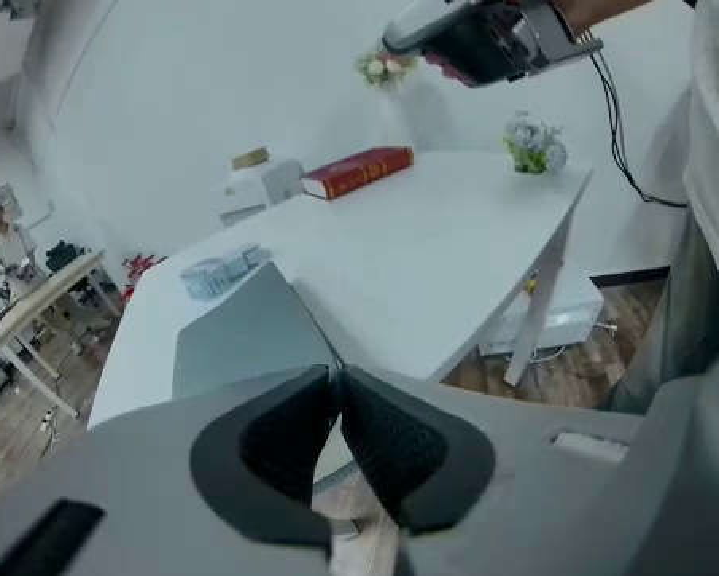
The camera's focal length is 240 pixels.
Tell me how far into the scene the point at (x=115, y=306) sits, measured from the camera. [m] Tell me briefly.

Roughly 1.972 metres.

Tell me how far into the scene the point at (x=428, y=85) sits, measured from the camera. [m] Tell me briefly.

Roughly 0.648 metres.

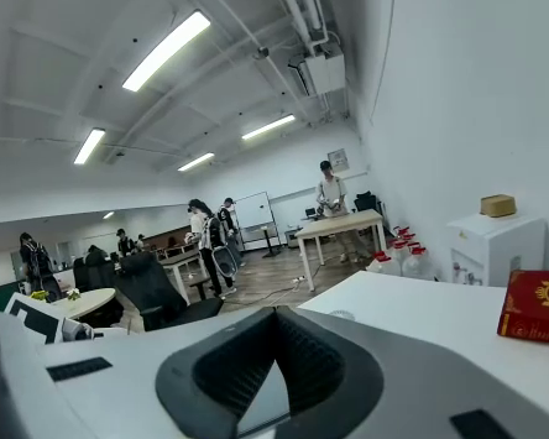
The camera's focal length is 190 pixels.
Tell me how far into the scene the point at (x=116, y=224) sits, measured from the camera. [m] Tell me briefly.

Roughly 4.633 metres.

Tell me how far into the scene the point at (x=265, y=121) sits, measured from the camera. [m] Tell me briefly.

Roughly 4.453 metres.

